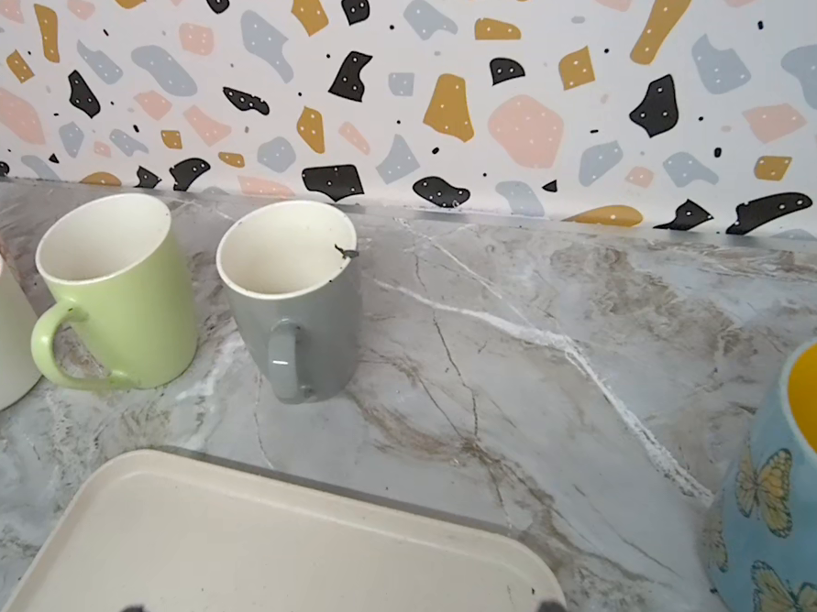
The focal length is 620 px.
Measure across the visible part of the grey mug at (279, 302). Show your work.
Physical size ≈ 7.0 cm
Edges: (231, 305), (359, 298)
Size in the image = √((359 − 231)² + (305 − 298)²) = 128 px
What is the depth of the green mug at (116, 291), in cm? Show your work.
Physical size ≈ 8.2 cm
Edges: (50, 291), (192, 291)
Size in the image = 192 − 50 = 142 px
Distance = focal length × physical size ÷ size in the image = 620 × 8.2 ÷ 142 = 35.8 cm
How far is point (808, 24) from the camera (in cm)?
39.1
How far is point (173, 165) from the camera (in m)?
0.614
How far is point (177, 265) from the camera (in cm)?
38.6
